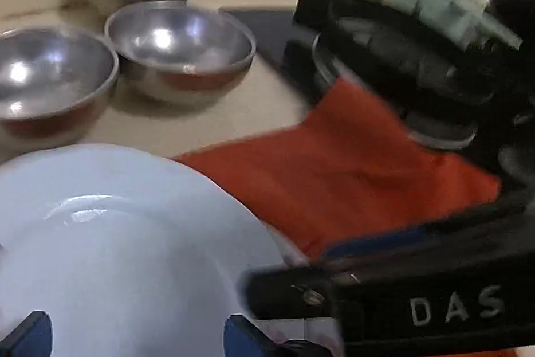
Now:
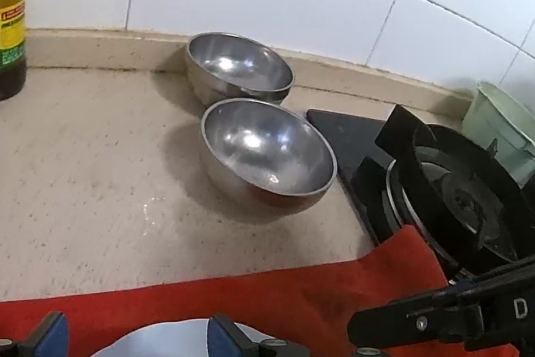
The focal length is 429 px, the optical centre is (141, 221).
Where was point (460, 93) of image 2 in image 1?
out of view
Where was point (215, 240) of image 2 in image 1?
[146, 134]
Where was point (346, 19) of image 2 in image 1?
out of view
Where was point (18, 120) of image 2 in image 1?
out of view
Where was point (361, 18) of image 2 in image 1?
out of view
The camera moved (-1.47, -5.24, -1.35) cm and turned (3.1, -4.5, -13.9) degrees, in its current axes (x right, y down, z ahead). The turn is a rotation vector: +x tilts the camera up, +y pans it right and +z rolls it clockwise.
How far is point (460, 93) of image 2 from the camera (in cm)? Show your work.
Match in image 1: out of view, so can't triangulate
Depth by eye: about 49.7 cm
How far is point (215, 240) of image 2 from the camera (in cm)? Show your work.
Match in image 1: (146, 134)
Lens distortion: small
Without the rotation = (146, 134) rotated by (-3.1, 4.5, 13.9) degrees = (197, 165)
Disparity in y = 165 - 240 = -75 px
Pixels from centre = 165 - 221 = -56 px
Depth = (focal length * move down - pixels from centre * move ahead) / disparity = (429 * (-5.24) - (-56) * (-1.35)) / (-75) = (-2247.96 - 75.6) / (-75) = -2323.56 / (-75) = 31.0 cm
